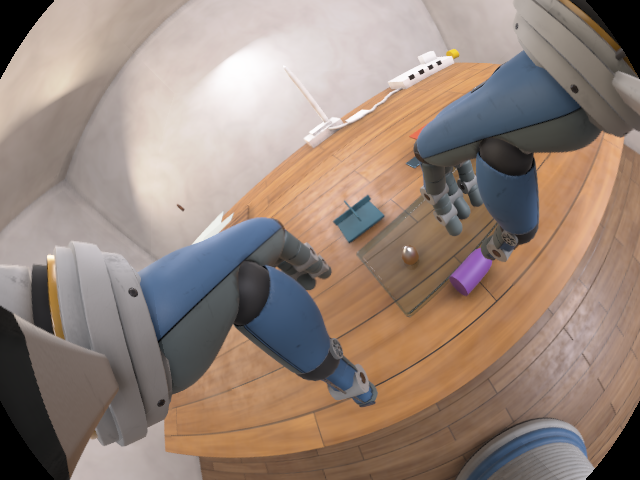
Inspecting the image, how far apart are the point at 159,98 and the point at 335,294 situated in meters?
2.322

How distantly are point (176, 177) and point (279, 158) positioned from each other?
1.128 meters

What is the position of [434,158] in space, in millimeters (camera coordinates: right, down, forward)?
(96, -68, 154)

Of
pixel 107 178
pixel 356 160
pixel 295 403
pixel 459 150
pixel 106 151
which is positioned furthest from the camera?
pixel 107 178

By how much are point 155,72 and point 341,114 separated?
77.72 inches

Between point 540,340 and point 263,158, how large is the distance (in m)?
2.531

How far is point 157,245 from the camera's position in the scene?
2.186 m

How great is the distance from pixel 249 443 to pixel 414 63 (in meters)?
3.141

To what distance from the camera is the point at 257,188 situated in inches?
49.15

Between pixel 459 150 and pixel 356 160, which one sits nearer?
pixel 459 150

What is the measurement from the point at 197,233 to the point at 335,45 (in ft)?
8.403

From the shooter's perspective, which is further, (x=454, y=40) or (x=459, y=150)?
(x=454, y=40)

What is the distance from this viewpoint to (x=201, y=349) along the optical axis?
7.0 centimetres

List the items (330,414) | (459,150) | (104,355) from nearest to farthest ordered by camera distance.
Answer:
(104,355) → (459,150) → (330,414)

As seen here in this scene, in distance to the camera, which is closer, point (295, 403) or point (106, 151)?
point (295, 403)

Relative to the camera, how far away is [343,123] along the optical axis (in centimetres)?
105.8

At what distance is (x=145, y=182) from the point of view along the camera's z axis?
5.713 feet

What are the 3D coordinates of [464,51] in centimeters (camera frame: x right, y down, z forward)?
(172.9, -225.6, 144.2)

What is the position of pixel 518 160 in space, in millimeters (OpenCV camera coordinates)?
(113, -45, 79)

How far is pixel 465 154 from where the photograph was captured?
0.120 metres

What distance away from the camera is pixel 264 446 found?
0.296 m

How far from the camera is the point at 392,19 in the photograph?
1.368m

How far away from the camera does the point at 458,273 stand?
284 mm
